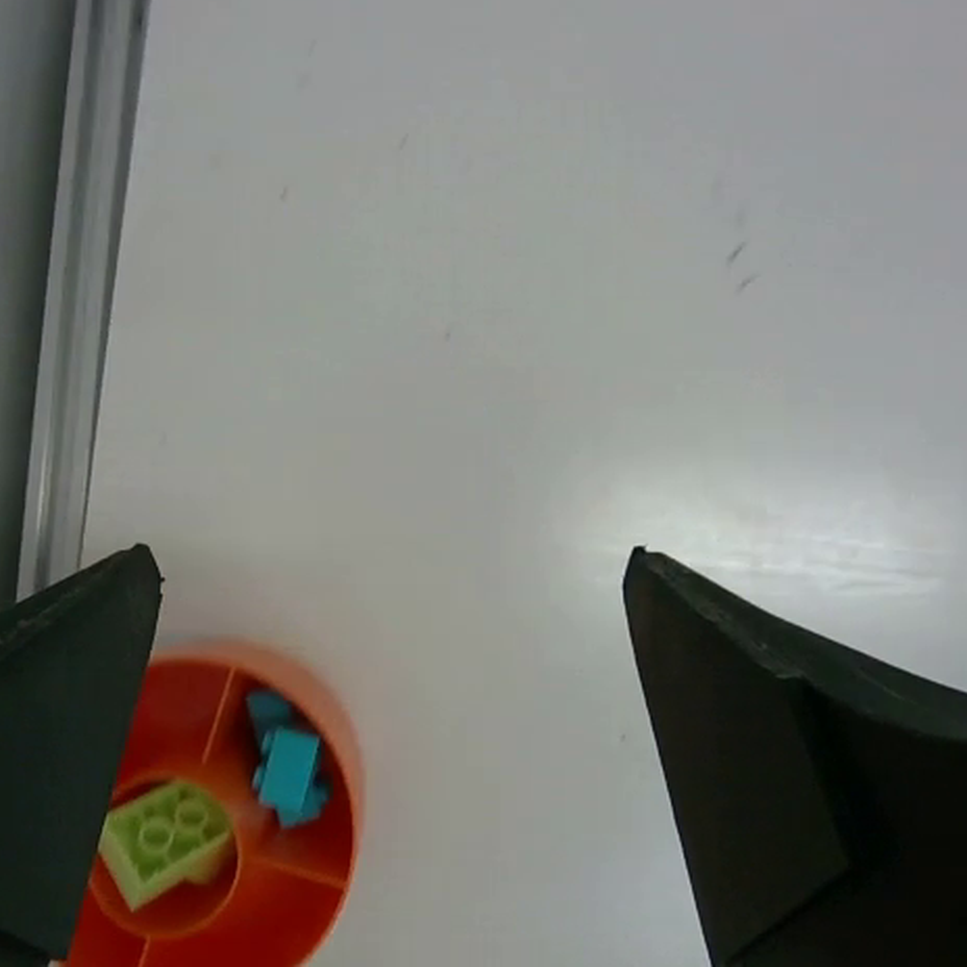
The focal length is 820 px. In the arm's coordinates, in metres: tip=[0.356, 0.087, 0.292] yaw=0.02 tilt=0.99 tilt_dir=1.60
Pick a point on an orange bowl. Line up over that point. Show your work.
Orange bowl: at (265, 913)
Spot straight below the gripper: (418, 566)
Error right in the picture ≈ -0.066 m
Error up in the picture ≈ -0.149 m
Picture right, in the arm's axes = (cos(yaw), sin(yaw)) = (cos(0.02), sin(0.02)) = (1.000, 0.020)
Picture up, in the arm's axes = (-sin(yaw), cos(yaw)) = (-0.020, 1.000)
Move = error right × picture right + error up × picture up = -0.066 × (1.000, 0.020) + (-0.149) × (-0.020, 1.000) = (-0.063, -0.150) m
Target = tip + move = (0.356, 0.087) + (-0.063, -0.150) = (0.293, -0.063) m
Distance to move = √((-0.063)² + (-0.150)²) = 0.163 m
Lined up before the move (within 0.02 m)? 0.163 ≥ 0.02, so no
